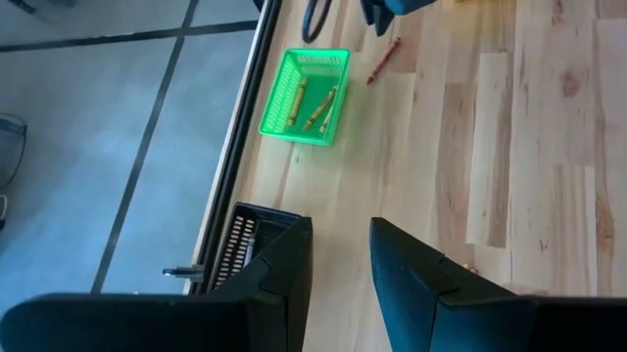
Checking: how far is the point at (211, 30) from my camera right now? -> 78.8in.
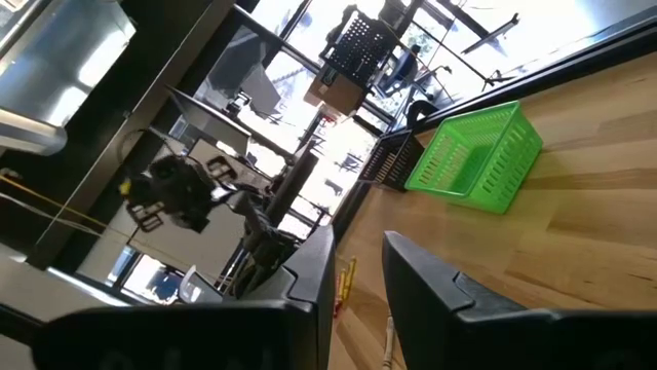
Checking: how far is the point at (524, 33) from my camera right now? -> 96.1in.
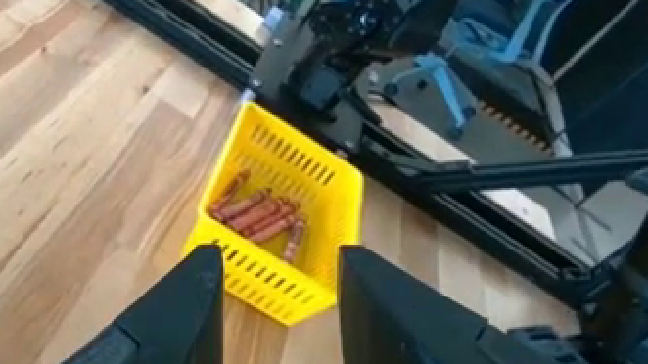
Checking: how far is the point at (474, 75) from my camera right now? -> 146.6in.
